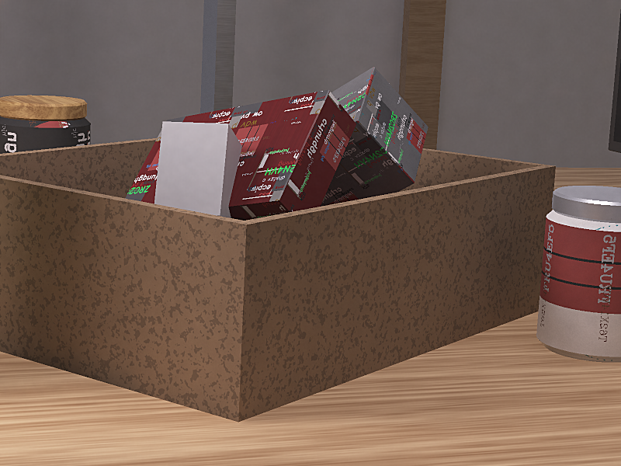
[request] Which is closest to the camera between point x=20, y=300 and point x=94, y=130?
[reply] point x=20, y=300
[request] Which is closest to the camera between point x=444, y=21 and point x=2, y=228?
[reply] point x=2, y=228
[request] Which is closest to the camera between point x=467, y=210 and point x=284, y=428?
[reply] point x=284, y=428
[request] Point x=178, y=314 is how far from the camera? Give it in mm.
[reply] 836
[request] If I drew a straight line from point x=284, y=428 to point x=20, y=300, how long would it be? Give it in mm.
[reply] 221
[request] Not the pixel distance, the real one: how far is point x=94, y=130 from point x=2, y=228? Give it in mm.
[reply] 2836
